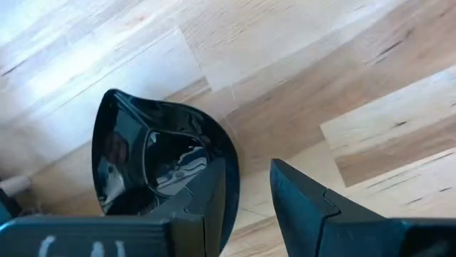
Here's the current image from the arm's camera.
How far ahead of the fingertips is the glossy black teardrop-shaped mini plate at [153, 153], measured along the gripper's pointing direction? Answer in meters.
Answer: 0.016 m
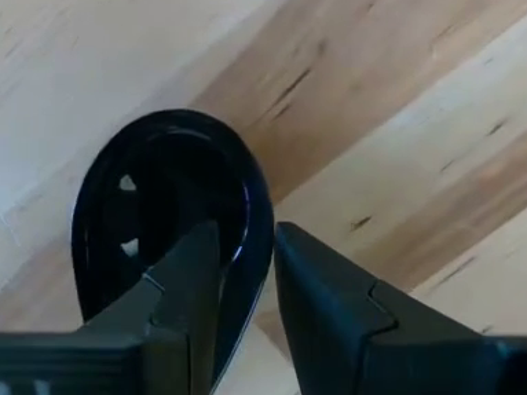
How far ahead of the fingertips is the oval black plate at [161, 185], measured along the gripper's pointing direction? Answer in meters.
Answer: 0.008 m
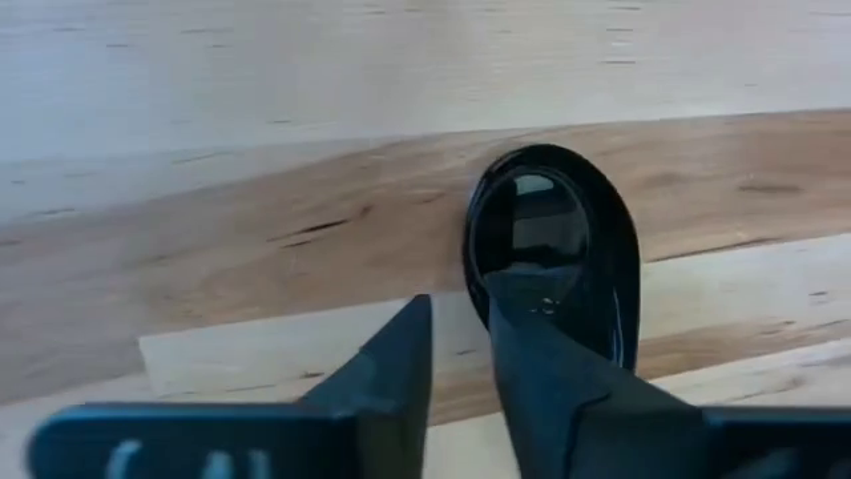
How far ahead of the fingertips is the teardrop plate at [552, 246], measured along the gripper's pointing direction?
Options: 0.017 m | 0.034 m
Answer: 0.017 m
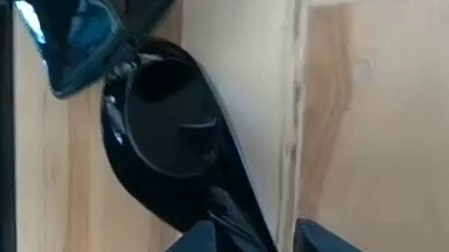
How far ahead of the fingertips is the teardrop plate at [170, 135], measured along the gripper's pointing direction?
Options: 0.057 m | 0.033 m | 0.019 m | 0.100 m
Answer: 0.033 m
